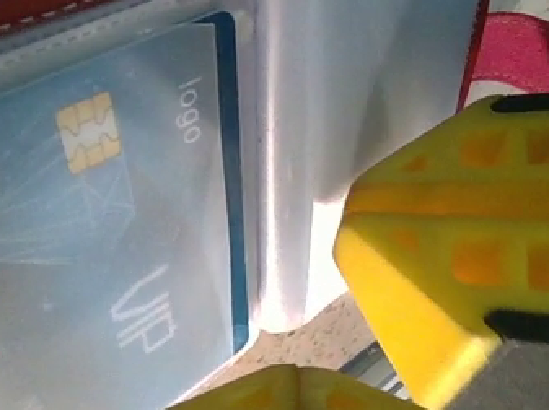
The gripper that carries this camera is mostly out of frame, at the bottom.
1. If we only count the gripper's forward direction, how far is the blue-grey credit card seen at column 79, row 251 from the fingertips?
1.3 cm
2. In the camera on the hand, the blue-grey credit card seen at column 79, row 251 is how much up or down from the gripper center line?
up by 1.7 cm
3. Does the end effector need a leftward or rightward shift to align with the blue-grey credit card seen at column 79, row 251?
left
